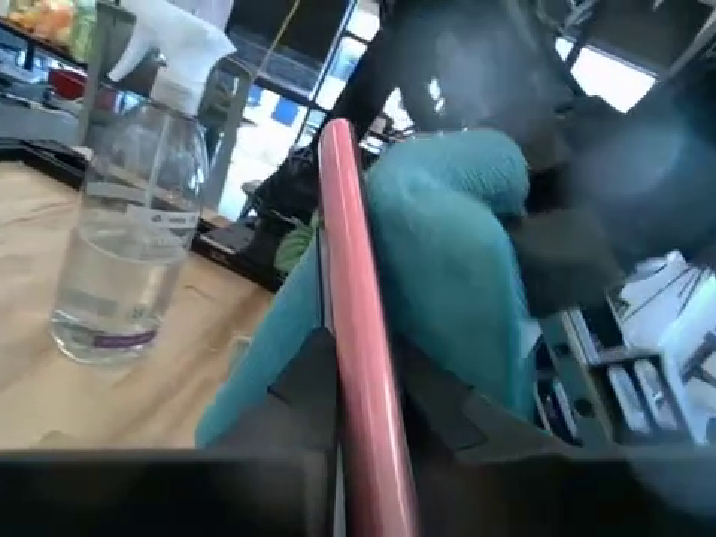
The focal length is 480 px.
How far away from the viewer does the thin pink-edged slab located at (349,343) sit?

3.5 inches.

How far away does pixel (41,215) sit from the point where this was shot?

20.3 inches.

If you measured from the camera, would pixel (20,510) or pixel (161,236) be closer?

Pixel (20,510).

